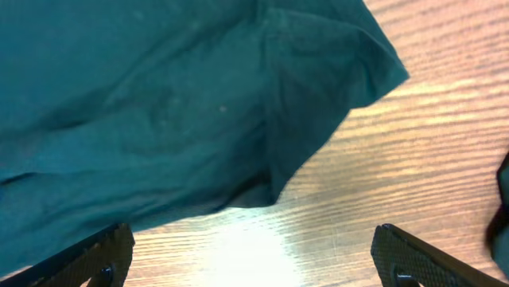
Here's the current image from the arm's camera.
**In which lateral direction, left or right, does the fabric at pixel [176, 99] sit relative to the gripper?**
left

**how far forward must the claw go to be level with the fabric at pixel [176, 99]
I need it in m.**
about 0.141 m

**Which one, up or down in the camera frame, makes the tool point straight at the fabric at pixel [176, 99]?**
up

